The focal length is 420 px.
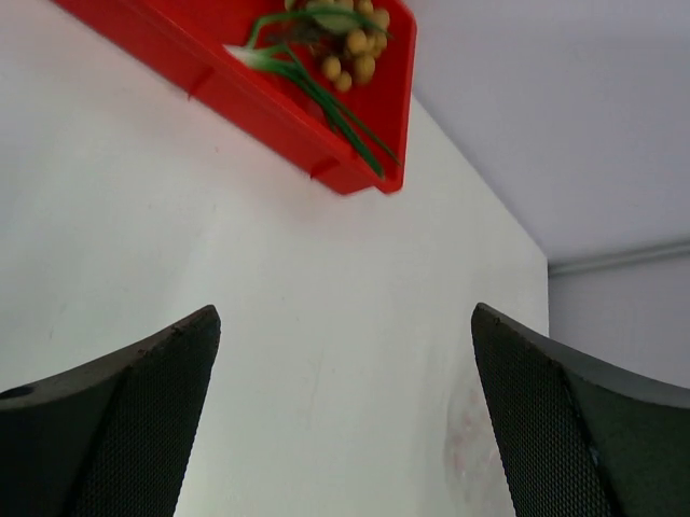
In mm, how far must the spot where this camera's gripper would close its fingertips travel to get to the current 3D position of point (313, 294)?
287

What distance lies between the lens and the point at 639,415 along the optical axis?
0.062 metres

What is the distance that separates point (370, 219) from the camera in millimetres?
526

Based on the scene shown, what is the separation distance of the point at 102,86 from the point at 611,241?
928mm

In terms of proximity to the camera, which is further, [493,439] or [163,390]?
[493,439]

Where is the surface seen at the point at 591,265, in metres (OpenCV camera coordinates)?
(0.566, 0.022, 0.954)

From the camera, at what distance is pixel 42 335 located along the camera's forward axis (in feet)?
0.860

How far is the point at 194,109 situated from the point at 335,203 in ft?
0.593

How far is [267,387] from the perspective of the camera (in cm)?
37.2

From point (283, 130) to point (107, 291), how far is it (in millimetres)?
202

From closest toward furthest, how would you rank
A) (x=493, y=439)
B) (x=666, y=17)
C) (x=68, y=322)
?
(x=68, y=322) → (x=666, y=17) → (x=493, y=439)

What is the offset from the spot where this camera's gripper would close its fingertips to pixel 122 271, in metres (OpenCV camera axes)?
(-0.160, -0.006, 0.155)

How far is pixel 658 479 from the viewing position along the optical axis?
0.061 metres

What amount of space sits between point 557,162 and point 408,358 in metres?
0.450

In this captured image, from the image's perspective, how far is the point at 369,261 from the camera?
1.667ft

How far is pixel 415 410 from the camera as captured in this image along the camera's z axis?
51.6 centimetres

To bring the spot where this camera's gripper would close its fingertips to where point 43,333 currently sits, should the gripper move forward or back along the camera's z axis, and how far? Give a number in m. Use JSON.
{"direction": "forward", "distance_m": 0.113}

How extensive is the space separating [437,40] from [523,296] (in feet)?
1.680

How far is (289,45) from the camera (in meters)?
0.477

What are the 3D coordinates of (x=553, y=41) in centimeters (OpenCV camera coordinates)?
(27.2, -27.9, 54.2)

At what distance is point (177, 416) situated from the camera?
11.2 centimetres

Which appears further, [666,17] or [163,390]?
[666,17]

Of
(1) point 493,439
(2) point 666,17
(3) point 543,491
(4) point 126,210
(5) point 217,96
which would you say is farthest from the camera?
(1) point 493,439

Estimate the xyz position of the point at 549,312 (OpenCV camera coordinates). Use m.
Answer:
(0.491, 0.137, 1.002)

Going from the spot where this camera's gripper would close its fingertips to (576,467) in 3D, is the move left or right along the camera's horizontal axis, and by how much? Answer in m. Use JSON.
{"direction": "right", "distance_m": 0.047}

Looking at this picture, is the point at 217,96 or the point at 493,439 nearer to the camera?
the point at 217,96

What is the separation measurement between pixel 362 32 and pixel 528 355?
0.481m
